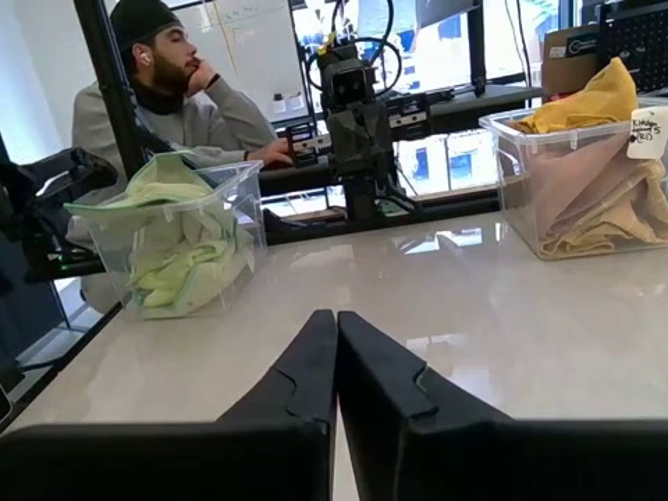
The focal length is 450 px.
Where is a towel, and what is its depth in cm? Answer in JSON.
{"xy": [169, 235], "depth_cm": 52.3}
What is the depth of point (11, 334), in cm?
229.2
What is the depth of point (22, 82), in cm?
290.0
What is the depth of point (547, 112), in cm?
60.9
